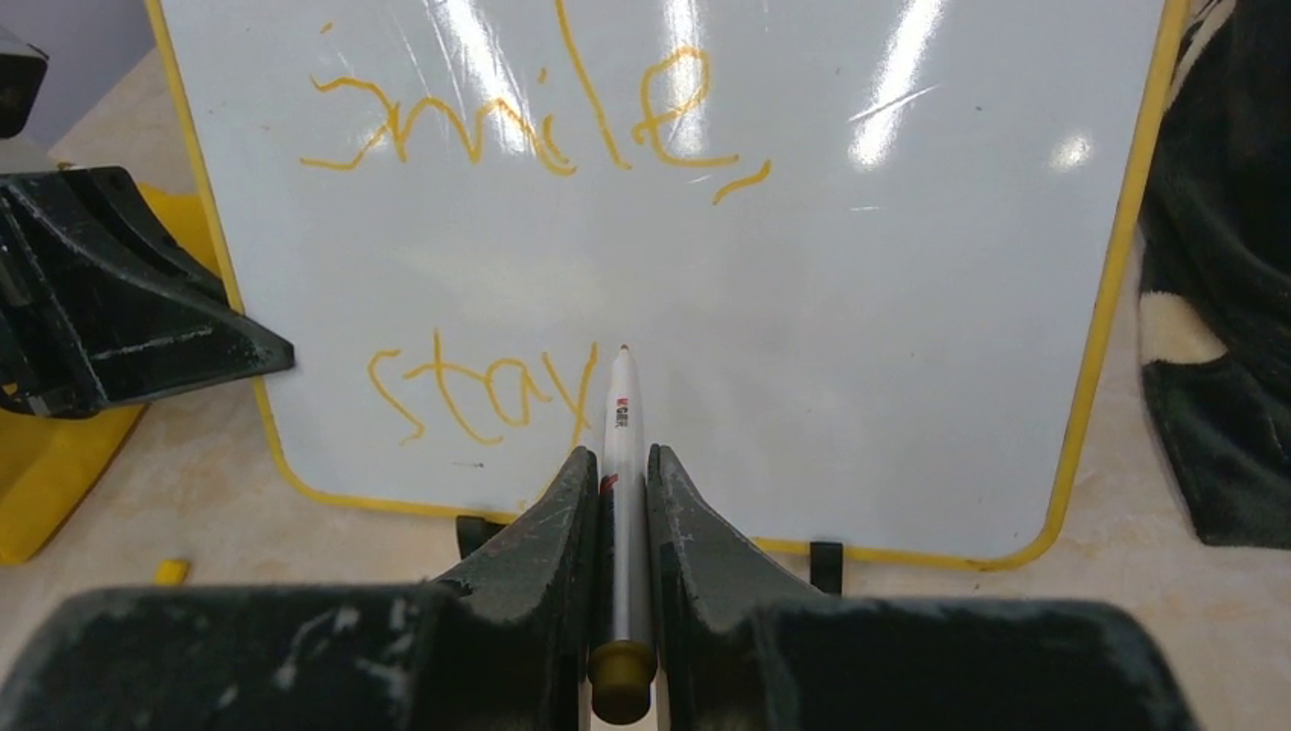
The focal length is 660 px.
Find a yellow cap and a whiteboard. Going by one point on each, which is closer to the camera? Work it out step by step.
Yellow cap: at (620, 666), depth ~ 8.8 cm
Whiteboard: at (772, 189), depth ~ 22.9 cm
Compare the depths: 8.8 < 22.9
Closer: yellow cap
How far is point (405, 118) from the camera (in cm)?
24.7
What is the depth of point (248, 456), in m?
0.38
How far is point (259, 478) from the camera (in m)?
0.37
